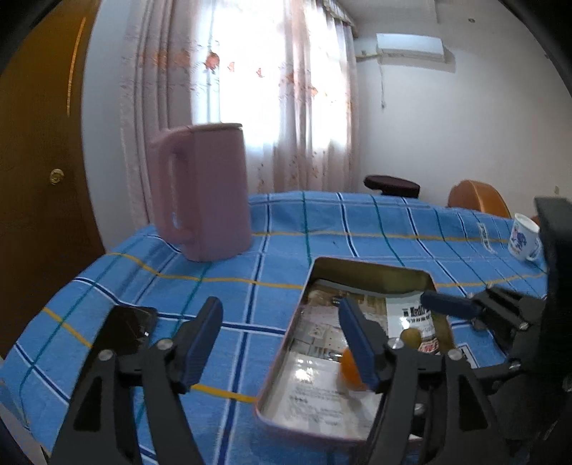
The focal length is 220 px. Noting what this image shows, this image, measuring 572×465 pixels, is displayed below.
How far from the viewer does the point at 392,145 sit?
6.917 feet

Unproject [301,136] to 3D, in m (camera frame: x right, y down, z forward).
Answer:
(0.160, -0.774, 1.421)

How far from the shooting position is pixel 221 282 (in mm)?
285

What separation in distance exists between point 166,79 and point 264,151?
0.72m

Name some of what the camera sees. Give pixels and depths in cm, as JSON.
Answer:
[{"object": "dark phone", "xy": [129, 331], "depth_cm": 18.7}, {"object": "orange", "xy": [348, 368], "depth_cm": 14.1}]

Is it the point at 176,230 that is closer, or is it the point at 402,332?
the point at 402,332

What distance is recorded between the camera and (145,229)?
387 mm

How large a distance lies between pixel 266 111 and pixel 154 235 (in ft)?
3.61

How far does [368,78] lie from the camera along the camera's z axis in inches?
74.13

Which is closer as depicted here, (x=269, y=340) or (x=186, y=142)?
(x=269, y=340)

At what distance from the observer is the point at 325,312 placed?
233 mm

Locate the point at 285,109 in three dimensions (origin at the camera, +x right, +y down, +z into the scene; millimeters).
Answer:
(36, -862, 1208)

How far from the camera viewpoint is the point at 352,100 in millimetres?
1921

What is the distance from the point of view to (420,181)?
2.06m

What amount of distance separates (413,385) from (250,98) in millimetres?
1296

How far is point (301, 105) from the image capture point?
1316 mm

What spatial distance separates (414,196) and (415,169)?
0.51 m
